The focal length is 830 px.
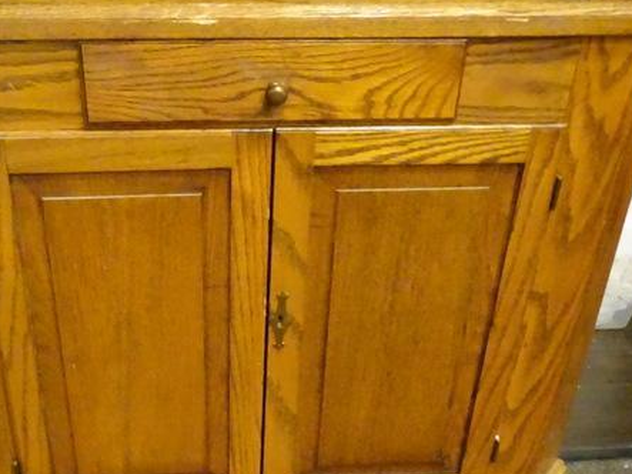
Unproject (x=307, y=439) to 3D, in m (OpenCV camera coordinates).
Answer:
(-0.01, 0.28, 1.16)

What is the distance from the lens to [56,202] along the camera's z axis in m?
0.92

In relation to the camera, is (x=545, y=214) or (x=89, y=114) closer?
(x=89, y=114)

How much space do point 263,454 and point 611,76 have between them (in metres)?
0.65

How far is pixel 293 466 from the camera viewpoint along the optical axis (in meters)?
1.17

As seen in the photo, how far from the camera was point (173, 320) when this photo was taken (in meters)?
1.03

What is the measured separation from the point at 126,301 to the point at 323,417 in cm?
33

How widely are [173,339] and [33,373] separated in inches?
7.1

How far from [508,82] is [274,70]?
25 centimetres

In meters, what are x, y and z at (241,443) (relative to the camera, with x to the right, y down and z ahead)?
(-0.10, 0.28, 1.14)

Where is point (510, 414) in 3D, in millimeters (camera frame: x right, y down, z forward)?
(266, 245, 1175)

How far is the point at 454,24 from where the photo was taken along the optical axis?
88 centimetres

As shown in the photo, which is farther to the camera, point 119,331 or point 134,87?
point 119,331

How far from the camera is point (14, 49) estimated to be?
0.82 meters

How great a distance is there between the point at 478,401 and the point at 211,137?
0.53 meters

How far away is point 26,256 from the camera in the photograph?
3.10ft

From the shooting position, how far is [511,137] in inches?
37.7

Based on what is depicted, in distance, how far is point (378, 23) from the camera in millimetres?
863

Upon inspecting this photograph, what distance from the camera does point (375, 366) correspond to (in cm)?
111

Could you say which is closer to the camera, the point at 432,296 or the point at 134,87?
the point at 134,87

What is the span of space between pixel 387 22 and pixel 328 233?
26cm
